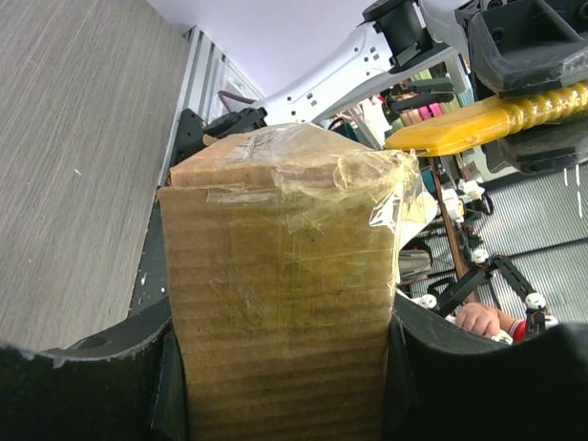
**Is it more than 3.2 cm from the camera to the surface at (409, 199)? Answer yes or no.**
yes

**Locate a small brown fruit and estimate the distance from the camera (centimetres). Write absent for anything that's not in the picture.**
absent

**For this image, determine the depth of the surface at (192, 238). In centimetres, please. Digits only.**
8

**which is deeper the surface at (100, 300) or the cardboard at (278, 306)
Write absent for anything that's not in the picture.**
surface at (100, 300)

